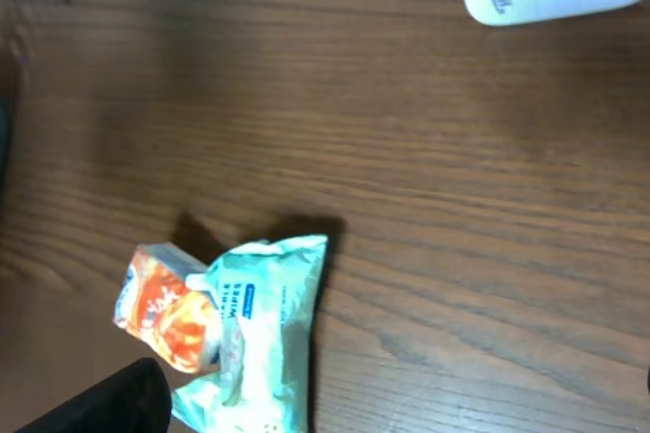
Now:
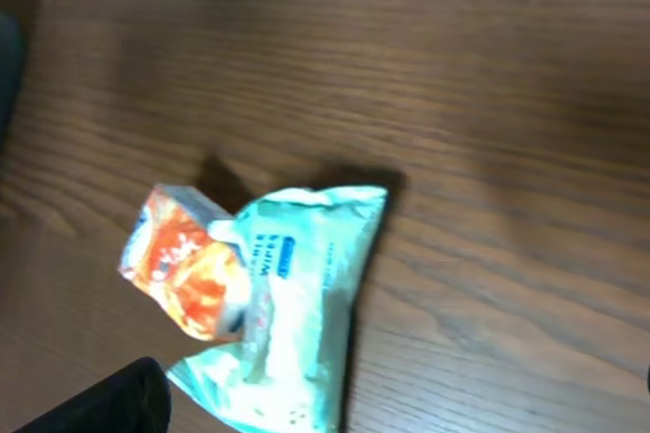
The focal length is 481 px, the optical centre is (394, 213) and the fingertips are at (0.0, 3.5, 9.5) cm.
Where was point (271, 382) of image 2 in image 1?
[246, 403]
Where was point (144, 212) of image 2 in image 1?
[130, 270]
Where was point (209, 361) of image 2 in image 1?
[195, 390]
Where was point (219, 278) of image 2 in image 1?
[198, 320]
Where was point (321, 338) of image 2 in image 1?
[283, 363]
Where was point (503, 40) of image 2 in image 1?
[412, 104]
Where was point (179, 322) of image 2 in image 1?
[168, 360]
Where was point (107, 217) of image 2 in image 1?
[98, 272]
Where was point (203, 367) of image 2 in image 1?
[191, 395]
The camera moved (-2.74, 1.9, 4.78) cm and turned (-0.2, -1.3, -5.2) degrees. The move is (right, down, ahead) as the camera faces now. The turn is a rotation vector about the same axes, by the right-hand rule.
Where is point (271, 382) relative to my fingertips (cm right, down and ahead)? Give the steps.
Match in image 1: (246, 403)
Lens distortion: small
Without the rotation = (246, 403) rotated by (0.2, 1.3, 5.2) degrees = (242, 386)
Parallax in x = 242 - 271 = -29 px
Pixels from centre = 242 - 394 = -152 px
Depth = (focal length × move right - pixels from centre × move ahead) / parallax = (481 × (-2.74) - (-152) × 4.78) / (-29) = (-1317.94 - (-726.56)) / (-29) = -591.38 / (-29) = 20.4 cm
Right of the camera = (x - centre x) × depth / focal length = (271 - 394) × 20.4 / 481 = -5.2 cm
Down from the camera = (y - centre y) × depth / focal length = (382 - 213) × 20.4 / 481 = 7.2 cm
Offset = (right, down, depth) - fingertips = (-5.2, 7.2, 20.4) - (0.0, 3.5, 9.5) = (-5.2, 3.7, 10.9) cm
If I closed now, would that point be between the fingertips? no
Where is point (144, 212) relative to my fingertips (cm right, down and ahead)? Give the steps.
Match in image 1: (130, 270)
Lens distortion: small
Without the rotation = (130, 270) rotated by (0.2, 1.3, 5.2) degrees = (140, 244)
Parallax in y = 244 - 212 = 32 px
Pixels from centre = 244 - 213 = 31 px
Depth = (focal length × move down - pixels from centre × move ahead) / parallax = (481 × 1.9 - 31 × 4.78) / 32 = (913.9 - 148.18) / 32 = 765.72 / 32 = 23.9 cm
Right of the camera = (x - centre x) × depth / focal length = (144 - 394) × 23.9 / 481 = -12.4 cm
Down from the camera = (y - centre y) × depth / focal length = (212 - 213) × 23.9 / 481 = 0.0 cm
Offset = (right, down, depth) - fingertips = (-12.4, 0.0, 23.9) - (0.0, 3.5, 9.5) = (-12.4, -3.5, 14.4) cm
If I closed now, would that point be between the fingertips? no
